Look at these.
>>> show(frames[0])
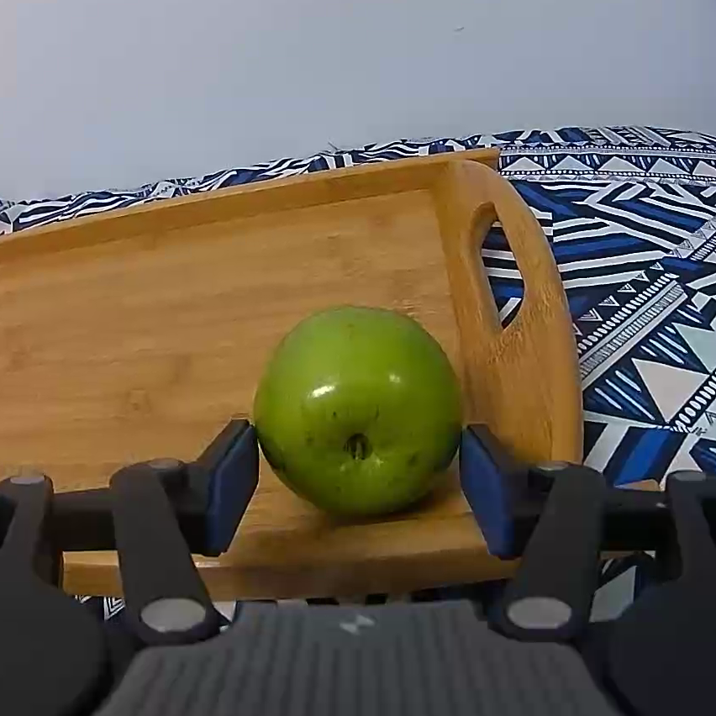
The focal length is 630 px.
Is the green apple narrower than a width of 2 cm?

Nope

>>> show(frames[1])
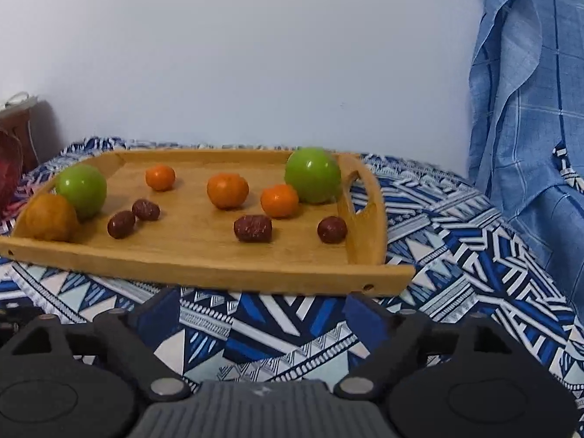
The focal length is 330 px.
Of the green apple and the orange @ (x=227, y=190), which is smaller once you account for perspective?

The orange

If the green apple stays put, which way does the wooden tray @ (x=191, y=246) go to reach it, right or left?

Right

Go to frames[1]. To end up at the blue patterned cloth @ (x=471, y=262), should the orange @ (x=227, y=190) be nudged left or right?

Right

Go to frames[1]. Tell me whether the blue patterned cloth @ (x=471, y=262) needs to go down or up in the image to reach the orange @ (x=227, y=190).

Up

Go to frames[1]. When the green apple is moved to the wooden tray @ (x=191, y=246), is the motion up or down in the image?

Down

